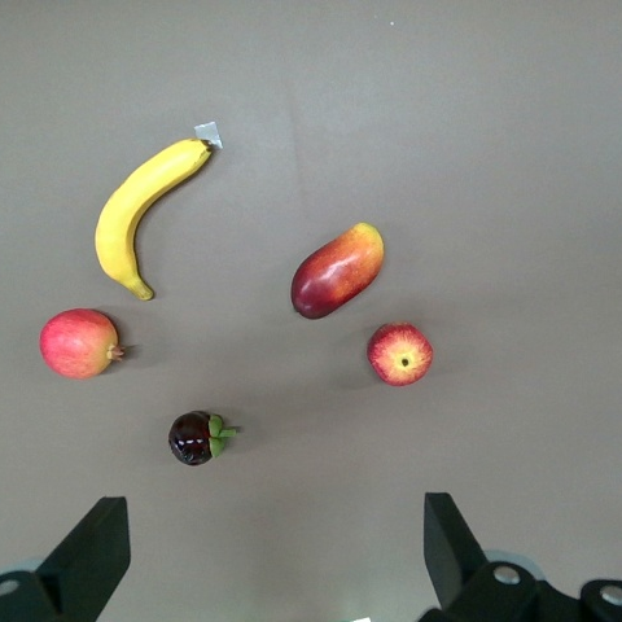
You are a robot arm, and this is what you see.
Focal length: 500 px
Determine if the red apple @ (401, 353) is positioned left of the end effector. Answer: no
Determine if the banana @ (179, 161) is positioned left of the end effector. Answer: yes
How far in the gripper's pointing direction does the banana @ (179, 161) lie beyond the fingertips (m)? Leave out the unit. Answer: 0.374
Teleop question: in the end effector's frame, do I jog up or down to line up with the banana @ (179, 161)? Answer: up
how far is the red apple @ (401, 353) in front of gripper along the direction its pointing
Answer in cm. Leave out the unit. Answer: 37.2
